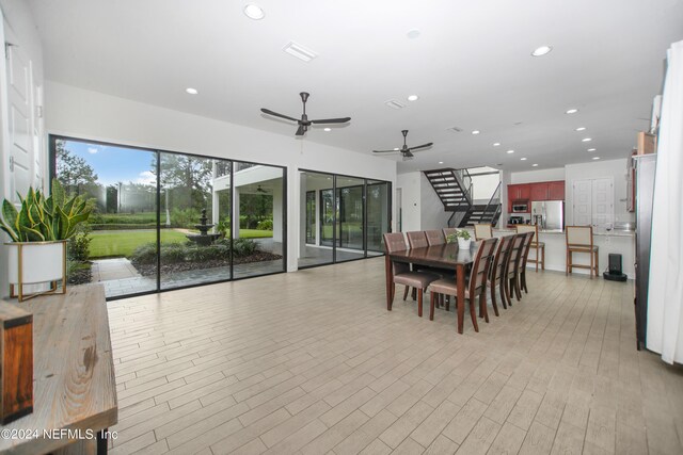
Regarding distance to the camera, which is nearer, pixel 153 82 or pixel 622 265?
pixel 153 82

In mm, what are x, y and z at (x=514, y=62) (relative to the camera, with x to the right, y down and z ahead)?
(1946, -1856, 3201)

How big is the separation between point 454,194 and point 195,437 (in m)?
11.1

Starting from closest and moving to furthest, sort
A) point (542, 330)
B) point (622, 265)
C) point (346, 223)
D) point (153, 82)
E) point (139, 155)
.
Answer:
point (542, 330)
point (153, 82)
point (139, 155)
point (622, 265)
point (346, 223)

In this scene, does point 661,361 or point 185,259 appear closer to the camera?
point 661,361

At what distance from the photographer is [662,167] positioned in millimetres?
2287

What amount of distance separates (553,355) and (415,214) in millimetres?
7762

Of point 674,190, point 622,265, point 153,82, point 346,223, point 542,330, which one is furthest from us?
point 346,223

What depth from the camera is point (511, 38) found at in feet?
9.14

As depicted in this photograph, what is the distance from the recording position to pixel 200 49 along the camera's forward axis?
3.02 metres

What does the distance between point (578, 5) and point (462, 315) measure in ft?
9.66

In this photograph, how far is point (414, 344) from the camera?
2.79 meters

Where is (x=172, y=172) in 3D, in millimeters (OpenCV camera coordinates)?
(-2819, -925, 4754)

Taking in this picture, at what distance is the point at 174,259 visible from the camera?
16.2 ft

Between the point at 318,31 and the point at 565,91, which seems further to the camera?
the point at 565,91

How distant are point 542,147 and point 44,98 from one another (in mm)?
9405

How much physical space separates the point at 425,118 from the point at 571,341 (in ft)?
12.7

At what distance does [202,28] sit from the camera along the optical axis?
2.69 m

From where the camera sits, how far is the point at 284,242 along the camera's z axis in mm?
6297

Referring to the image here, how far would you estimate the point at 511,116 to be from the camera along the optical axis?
4926 mm

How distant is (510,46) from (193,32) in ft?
10.3

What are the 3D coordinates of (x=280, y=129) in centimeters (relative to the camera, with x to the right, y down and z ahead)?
(-123, -196, 570)

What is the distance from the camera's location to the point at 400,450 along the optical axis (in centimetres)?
156
